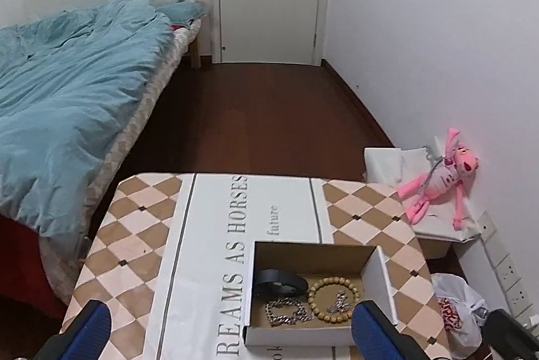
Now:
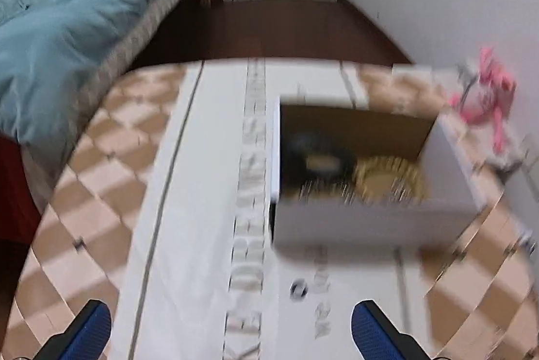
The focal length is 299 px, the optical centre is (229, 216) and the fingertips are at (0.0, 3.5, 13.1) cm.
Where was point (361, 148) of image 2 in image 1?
[315, 269]
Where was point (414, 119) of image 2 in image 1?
[358, 247]
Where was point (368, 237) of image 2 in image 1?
[311, 342]
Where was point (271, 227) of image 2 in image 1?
[243, 337]
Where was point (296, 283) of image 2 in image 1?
out of view
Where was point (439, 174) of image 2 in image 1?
[373, 289]
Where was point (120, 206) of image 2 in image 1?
[134, 309]
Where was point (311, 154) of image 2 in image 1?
[275, 282]
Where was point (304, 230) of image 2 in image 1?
[266, 339]
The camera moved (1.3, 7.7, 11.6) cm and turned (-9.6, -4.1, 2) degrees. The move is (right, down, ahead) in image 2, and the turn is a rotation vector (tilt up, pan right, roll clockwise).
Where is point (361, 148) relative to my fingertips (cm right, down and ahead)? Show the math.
In image 1: (315, 269)
Lens distortion: too large to triangulate
Depth by eye ≈ 29.7 cm
Right of the camera ≈ 14.4 cm
Down from the camera ≈ -7.4 cm
From the fingertips = (right, down, depth) − fingertips = (14.4, -7.4, 29.7) − (0.0, 3.5, 13.1) = (14.4, -10.9, 16.6) cm
If I closed now, would that point be between the fingertips? no
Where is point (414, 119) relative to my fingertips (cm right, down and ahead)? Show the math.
In image 1: (358, 247)
Lens distortion: too large to triangulate
Depth by eye ≈ 25.3 cm
Right of the camera ≈ 19.1 cm
Down from the camera ≈ -10.0 cm
From the fingertips = (right, down, depth) − fingertips = (19.1, -10.0, 25.3) − (0.0, 3.5, 13.1) = (19.1, -13.5, 12.2) cm
If I closed now, would that point be between the fingertips? no
